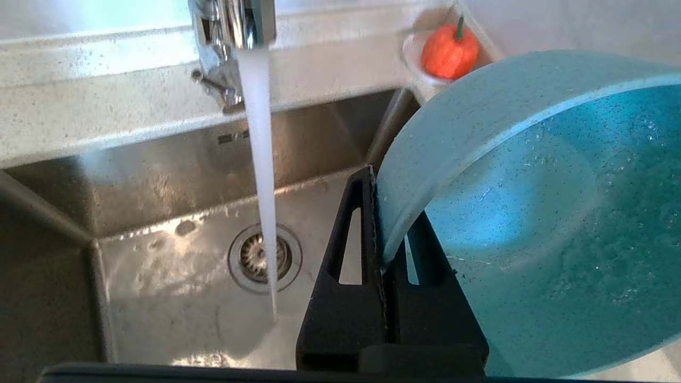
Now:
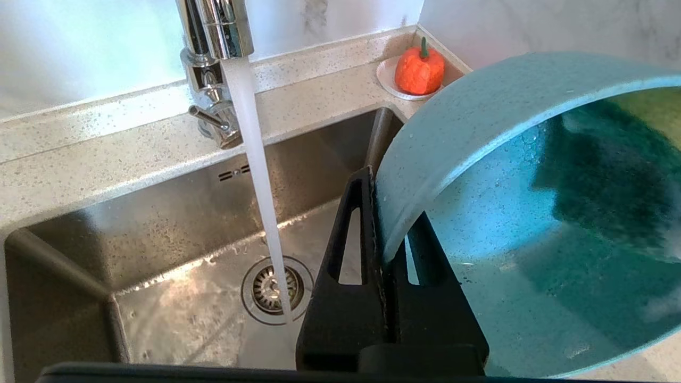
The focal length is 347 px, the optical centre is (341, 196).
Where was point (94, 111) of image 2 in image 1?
[85, 48]
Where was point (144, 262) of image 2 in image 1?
[130, 214]
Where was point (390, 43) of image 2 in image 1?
[423, 15]
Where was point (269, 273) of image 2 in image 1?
[258, 240]
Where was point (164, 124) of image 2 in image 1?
[163, 73]
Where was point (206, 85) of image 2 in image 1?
[215, 40]
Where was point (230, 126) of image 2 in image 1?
[235, 91]
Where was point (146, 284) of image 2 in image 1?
[131, 234]
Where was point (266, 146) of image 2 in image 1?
[272, 113]
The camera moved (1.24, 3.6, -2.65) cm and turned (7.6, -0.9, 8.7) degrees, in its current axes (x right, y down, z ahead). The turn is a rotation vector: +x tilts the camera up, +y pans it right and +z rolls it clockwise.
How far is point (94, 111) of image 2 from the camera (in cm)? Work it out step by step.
Match in image 1: (85, 48)
Lens distortion: small
Corrected for the turn = (85, 48) rotated by (-7.6, 0.9, -8.7) degrees = (88, 138)
Disparity in y = 138 - 111 = 27 px
Pixels from centre = 138 - 196 = -58 px
Depth = (focal length · move down - pixels from centre · move ahead) / disparity = (347 · 3.6 - (-58) · (-2.65)) / 27 = (1249.2 - 153.7) / 27 = 1095.5 / 27 = 40.6 cm
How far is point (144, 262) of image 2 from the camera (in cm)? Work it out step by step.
Match in image 1: (130, 214)
Lens distortion: small
Corrected for the turn = (130, 214) rotated by (-7.6, 0.9, -8.7) degrees = (142, 292)
Disparity in y = 292 - 262 = 30 px
Pixels from centre = 292 - 196 = 96 px
Depth = (focal length · move down - pixels from centre · move ahead) / disparity = (347 · 3.6 - 96 · (-2.65)) / 30 = (1249.2 - (-254.4)) / 30 = 1503.6 / 30 = 50.1 cm
